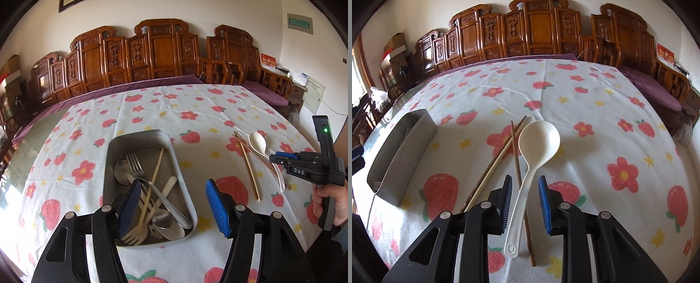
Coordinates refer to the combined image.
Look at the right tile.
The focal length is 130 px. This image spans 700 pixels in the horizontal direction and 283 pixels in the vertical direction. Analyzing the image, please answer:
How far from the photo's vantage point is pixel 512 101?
0.907ft

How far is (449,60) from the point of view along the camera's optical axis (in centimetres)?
110.4

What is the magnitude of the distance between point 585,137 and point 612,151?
48mm

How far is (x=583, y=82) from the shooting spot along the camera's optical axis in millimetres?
316

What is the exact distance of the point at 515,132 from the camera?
0.699 feet

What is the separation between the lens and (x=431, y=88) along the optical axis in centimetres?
49.0

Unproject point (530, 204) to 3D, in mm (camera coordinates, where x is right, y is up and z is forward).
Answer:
(6, -64, 141)

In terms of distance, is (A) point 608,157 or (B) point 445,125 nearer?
(A) point 608,157

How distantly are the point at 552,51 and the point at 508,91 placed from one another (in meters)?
0.96

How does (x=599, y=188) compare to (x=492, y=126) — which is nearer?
(x=599, y=188)

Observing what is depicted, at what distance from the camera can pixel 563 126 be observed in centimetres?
21.3

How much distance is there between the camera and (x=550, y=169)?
0.550 feet

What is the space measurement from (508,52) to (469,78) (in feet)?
2.72

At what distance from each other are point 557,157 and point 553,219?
11.5cm

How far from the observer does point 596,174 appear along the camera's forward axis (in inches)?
6.01

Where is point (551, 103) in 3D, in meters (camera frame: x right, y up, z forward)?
(0.054, 0.087, 0.257)

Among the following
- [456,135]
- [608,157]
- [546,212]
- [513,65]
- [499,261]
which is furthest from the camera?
[513,65]
